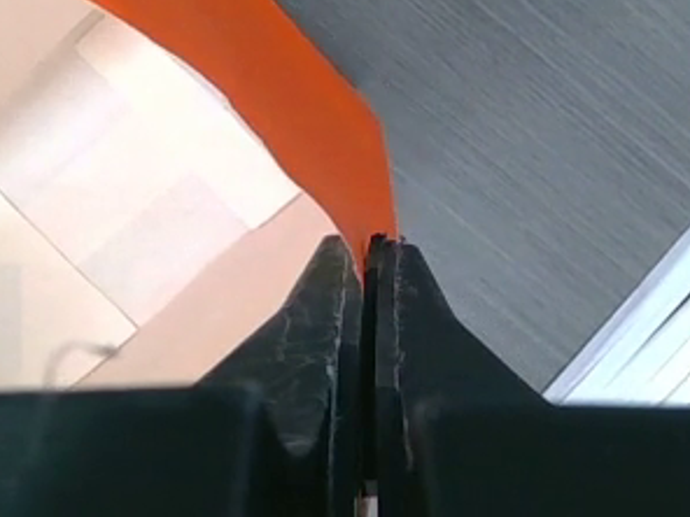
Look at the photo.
Prompt: Where along the depth axis is the spot at (625, 68), counting from the camera?
Response: ~42.5 cm.

Prompt: Where along the depth axis is the spot at (50, 140), counting from the camera?
Response: ~37.1 cm.

Prompt: Where along the depth axis is the spot at (569, 145), counting from the camera?
Response: ~43.1 cm.

Prompt: Where along the depth axis is the spot at (644, 329), counting from the camera?
Response: ~44.6 cm.

Prompt: Where along the depth axis is the spot at (231, 201), counting from the camera?
Response: ~38.4 cm.

Prompt: Where along the depth axis is the spot at (166, 236), counting from the camera?
Response: ~38.6 cm.

Prompt: Depth of the spot at (444, 85) from the viewer?
Response: ~42.2 cm.

